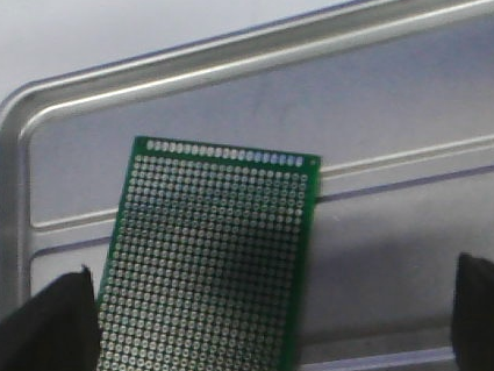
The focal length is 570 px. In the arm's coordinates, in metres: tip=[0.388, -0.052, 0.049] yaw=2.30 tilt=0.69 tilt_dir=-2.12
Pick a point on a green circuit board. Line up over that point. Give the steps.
Green circuit board: at (201, 290)
Going straight down, the gripper lands at: (315, 313)
Gap right in the picture ≈ -0.032 m
Gap up in the picture ≈ 0.007 m
Picture right, in the arm's axes = (cos(yaw), sin(yaw)) = (cos(2.30), sin(2.30)) = (-0.666, 0.746)
Picture up, in the arm's axes = (-sin(yaw), cos(yaw)) = (-0.746, -0.666)
Move = gap right · picture right + gap up · picture up = -0.032 · (-0.666, 0.746) + 0.007 · (-0.746, -0.666) = (0.016, -0.029) m
Target = tip + move = (0.388, -0.052) + (0.016, -0.029) = (0.404, -0.081) m
Length of the move = √(0.016² + (-0.029)²) = 0.033 m
Lined up already (within 0.02 m)? 0.033 ≥ 0.02, so no
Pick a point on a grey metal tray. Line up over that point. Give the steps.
Grey metal tray: at (467, 101)
Going straight down, the gripper lands at: (315, 313)
Gap right in the picture ≈ 0.047 m
Gap up in the picture ≈ 0.057 m
Picture right, in the arm's axes = (cos(yaw), sin(yaw)) = (cos(2.30), sin(2.30)) = (-0.666, 0.746)
Picture up, in the arm's axes = (-sin(yaw), cos(yaw)) = (-0.746, -0.666)
Move = gap right · picture right + gap up · picture up = 0.047 · (-0.666, 0.746) + 0.057 · (-0.746, -0.666) = (-0.074, -0.003) m
Target = tip + move = (0.388, -0.052) + (-0.074, -0.003) = (0.314, -0.055) m
Length of the move = √((-0.074)² + (-0.003)²) = 0.074 m
Lined up already (within 0.02 m)? 0.074 ≥ 0.02, so no
